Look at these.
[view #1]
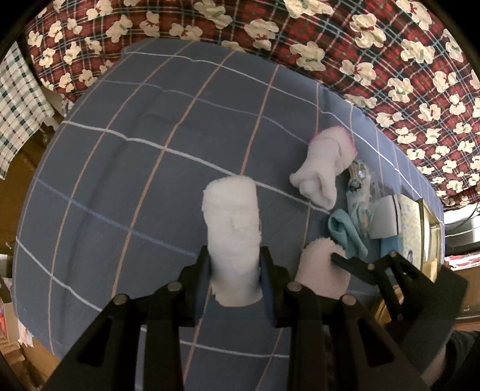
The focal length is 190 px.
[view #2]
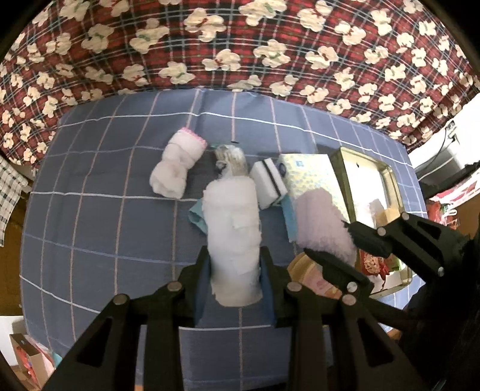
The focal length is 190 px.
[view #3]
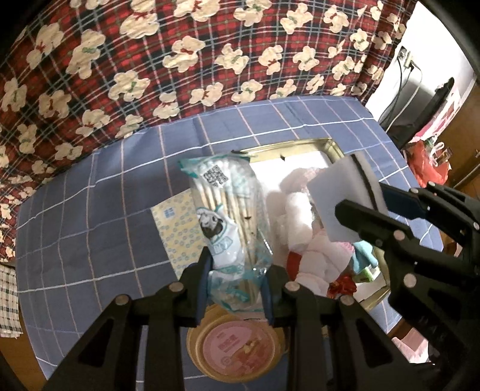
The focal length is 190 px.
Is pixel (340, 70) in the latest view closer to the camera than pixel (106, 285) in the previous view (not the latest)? No
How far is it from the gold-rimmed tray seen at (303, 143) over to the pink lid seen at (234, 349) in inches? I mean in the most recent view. 12.9in
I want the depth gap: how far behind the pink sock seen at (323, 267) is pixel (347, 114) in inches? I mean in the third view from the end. 4.7in
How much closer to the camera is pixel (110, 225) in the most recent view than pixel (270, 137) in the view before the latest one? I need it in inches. 3.2in
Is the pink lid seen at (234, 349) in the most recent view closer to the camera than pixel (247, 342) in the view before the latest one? Yes
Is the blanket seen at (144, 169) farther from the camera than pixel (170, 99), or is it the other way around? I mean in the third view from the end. Pixel (170, 99)
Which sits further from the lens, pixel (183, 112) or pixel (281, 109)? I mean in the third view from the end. Pixel (281, 109)
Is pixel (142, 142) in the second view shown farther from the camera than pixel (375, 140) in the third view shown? No
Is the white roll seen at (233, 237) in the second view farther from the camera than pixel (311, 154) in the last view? No
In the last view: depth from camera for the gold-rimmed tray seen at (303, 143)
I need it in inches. 11.7in
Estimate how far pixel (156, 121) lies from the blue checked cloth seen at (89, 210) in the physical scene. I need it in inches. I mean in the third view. 9.3in
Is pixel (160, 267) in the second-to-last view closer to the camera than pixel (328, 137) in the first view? No
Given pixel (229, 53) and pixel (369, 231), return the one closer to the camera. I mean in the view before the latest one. Pixel (369, 231)
